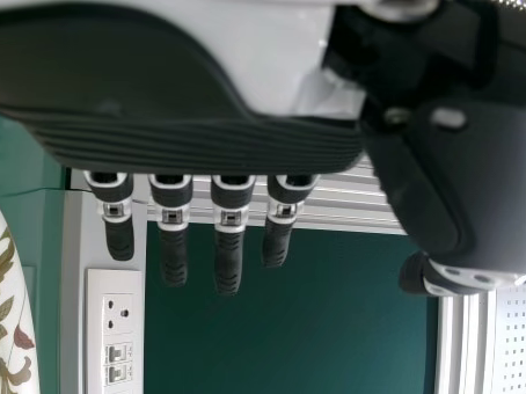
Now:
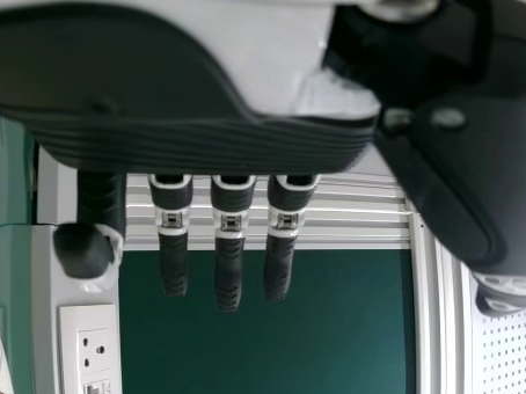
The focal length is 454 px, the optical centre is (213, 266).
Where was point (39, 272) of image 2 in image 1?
[70, 235]
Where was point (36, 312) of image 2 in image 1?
[65, 273]
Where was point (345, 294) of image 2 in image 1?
[368, 278]
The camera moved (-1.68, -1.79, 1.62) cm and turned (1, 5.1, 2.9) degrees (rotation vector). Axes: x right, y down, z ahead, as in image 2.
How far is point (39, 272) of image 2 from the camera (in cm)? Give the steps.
Match in image 1: (70, 235)
Lens distortion: too large to triangulate
Depth ~ 35.5 cm
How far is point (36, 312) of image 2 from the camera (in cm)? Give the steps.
Match in image 1: (65, 273)
Lens distortion: too large to triangulate
Depth ~ 35.5 cm
